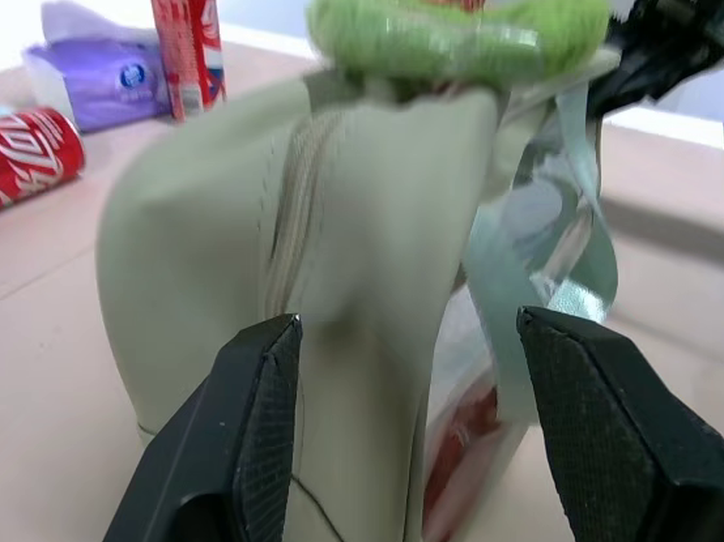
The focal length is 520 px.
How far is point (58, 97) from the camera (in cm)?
43.4
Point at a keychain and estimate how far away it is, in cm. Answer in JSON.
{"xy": [456, 33], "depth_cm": 13.5}
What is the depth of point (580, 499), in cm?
7.6
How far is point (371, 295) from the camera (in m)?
0.105
